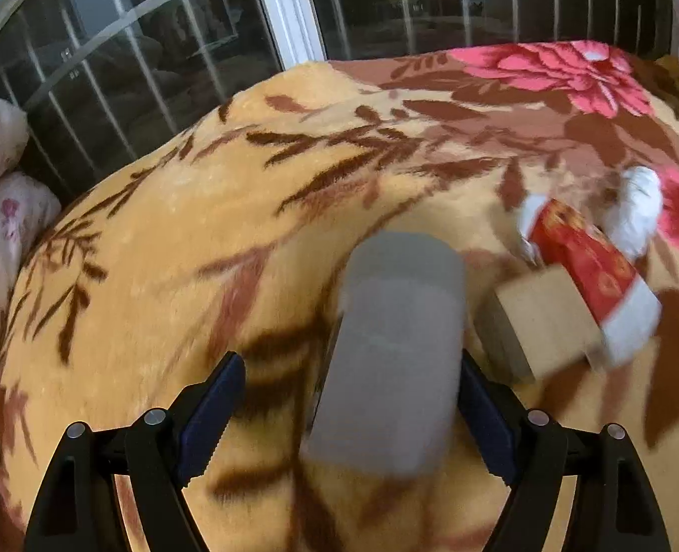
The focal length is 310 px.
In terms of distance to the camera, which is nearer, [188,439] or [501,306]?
[188,439]

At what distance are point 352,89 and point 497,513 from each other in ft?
1.204

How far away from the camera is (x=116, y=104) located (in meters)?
0.381

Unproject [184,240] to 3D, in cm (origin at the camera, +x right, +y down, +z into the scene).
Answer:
(-11.3, -2.6, 20.3)

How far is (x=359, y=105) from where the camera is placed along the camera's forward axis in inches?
10.53

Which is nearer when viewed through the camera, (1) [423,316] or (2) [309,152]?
(1) [423,316]

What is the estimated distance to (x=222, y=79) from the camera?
16.14 inches

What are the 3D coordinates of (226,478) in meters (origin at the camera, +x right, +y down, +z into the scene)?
(-0.048, 0.085, 0.103)

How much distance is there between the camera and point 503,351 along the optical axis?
0.333ft

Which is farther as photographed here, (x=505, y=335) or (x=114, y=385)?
(x=114, y=385)

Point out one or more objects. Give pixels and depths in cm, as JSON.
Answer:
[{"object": "cardboard box", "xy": [540, 327], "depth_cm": 8.9}, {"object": "bed", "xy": [171, 253], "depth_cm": 19.8}, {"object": "grey cup", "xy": [391, 352], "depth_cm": 8.3}]

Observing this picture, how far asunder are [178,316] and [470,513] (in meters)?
0.176

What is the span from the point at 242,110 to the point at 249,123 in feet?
0.106

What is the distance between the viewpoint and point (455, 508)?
87 millimetres

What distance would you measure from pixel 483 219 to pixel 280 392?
0.466 feet

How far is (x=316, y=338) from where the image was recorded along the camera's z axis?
137 millimetres

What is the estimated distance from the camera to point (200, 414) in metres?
0.076

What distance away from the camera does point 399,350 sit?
0.083m
